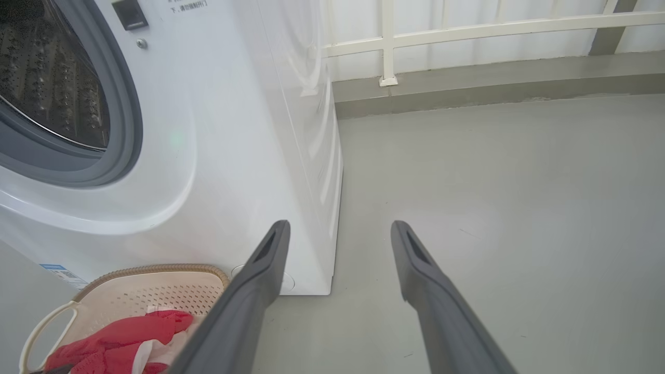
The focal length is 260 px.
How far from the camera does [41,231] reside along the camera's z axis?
41.4 cm

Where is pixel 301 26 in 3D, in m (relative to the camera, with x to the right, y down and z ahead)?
(-0.044, -0.273, 0.379)

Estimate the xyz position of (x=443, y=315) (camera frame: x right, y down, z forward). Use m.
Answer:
(0.030, 0.028, 0.067)

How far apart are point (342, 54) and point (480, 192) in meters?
0.79

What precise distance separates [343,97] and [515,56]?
79.7cm

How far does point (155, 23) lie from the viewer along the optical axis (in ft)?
0.68

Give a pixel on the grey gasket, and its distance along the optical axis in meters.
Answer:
[127,134], 0.287 meters

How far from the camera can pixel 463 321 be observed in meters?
0.06

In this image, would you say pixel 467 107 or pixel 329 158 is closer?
pixel 329 158

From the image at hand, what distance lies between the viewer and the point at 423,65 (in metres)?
1.16

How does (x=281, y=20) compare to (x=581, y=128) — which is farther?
(x=581, y=128)

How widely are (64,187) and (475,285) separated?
0.70m

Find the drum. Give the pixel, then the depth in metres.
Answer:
(52, 88), 0.503 metres

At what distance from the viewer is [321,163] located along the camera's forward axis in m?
0.46

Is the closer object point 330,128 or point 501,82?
point 330,128

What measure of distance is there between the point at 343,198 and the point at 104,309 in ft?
1.84

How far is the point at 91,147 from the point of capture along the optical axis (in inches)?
15.82

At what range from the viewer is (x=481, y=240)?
0.55m

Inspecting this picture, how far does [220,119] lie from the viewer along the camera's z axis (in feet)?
0.81
